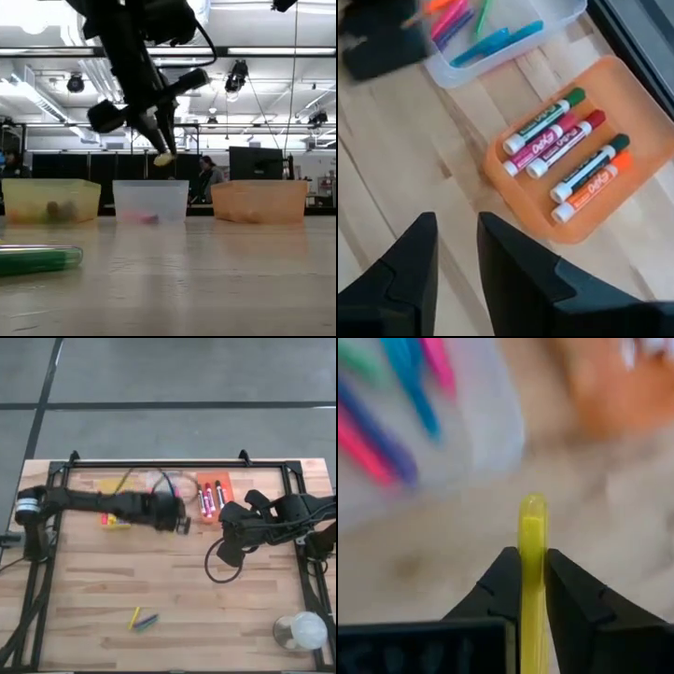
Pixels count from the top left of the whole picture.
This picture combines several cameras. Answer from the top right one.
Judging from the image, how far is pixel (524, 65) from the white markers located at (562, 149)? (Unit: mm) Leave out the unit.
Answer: 115
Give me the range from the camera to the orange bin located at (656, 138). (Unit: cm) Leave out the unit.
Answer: 44.8
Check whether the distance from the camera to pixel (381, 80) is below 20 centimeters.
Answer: nope
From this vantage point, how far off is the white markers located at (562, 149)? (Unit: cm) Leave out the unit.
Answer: 42.9
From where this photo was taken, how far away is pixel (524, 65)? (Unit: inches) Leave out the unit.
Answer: 18.1
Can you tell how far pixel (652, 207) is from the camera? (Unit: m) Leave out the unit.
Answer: 0.475
